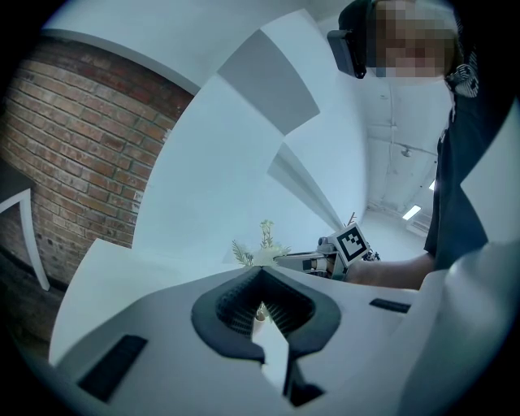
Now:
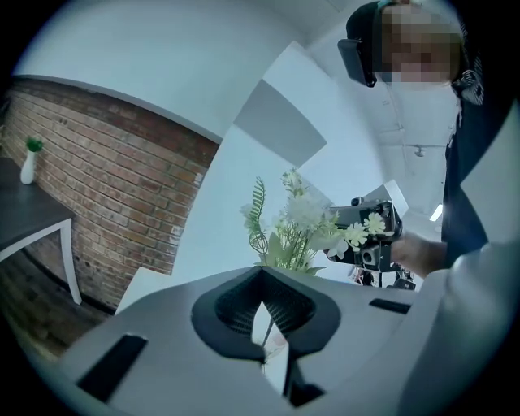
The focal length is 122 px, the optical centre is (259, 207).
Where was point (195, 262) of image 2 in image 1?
[157, 232]
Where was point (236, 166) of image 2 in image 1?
[212, 121]
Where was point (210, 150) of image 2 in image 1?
[184, 103]
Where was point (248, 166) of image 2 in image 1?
[226, 123]
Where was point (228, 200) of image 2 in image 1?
[199, 159]
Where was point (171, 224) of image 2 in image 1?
[133, 189]
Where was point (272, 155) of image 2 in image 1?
[257, 116]
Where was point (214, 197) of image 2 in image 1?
[182, 155]
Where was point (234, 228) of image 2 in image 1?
[203, 194]
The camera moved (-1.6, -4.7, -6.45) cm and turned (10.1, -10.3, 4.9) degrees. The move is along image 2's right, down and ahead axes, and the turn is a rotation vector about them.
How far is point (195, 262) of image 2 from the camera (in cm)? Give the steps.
Same point in image 1: (157, 232)
Lens distortion: too large to triangulate
Estimated depth ≈ 47.6 cm
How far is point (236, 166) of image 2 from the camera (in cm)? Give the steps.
Same point in image 1: (212, 121)
Lens distortion: too large to triangulate
Estimated depth ≈ 49.0 cm
